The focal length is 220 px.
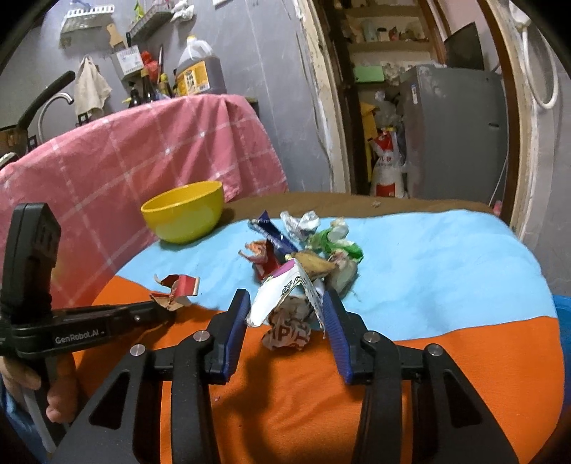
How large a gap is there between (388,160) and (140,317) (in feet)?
5.138

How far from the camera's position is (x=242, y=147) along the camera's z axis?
55.0 cm

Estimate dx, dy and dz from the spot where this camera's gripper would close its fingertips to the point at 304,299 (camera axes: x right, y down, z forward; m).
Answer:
(0.013, 0.003, 0.007)

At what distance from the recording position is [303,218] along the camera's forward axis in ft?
0.733

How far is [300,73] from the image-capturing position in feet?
1.727

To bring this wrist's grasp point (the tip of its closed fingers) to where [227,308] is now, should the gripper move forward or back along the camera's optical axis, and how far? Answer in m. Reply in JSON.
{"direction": "forward", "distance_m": 0.046}

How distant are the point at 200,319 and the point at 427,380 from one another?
6.53 inches

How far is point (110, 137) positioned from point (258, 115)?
0.515 meters

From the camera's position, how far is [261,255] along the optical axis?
0.182m

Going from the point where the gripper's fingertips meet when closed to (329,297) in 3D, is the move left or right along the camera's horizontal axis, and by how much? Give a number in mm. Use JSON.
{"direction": "right", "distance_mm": 23}

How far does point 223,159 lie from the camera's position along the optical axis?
478mm

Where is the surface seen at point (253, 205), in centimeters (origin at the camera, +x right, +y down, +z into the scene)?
(-5.0, -5.5, 36.3)

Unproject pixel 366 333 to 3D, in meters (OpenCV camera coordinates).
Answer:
(0.032, 0.037, 0.075)

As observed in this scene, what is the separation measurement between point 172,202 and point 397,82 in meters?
1.697

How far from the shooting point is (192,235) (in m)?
0.295

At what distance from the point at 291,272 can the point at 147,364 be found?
8.6cm

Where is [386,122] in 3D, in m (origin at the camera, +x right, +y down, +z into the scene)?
(0.733, -0.818, 1.277)

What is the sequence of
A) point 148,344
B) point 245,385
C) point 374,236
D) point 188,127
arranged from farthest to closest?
point 188,127 → point 374,236 → point 148,344 → point 245,385

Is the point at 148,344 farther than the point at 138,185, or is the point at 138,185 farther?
the point at 138,185

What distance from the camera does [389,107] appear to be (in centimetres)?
117.8

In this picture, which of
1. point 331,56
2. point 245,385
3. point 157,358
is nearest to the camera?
point 157,358

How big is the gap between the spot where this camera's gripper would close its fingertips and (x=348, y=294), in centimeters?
6.3

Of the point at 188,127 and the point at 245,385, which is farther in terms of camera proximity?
the point at 188,127

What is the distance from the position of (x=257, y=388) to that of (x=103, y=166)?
36.3 cm

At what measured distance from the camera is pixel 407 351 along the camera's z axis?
6.7cm

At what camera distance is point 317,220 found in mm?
223

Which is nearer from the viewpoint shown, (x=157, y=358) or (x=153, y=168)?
(x=157, y=358)
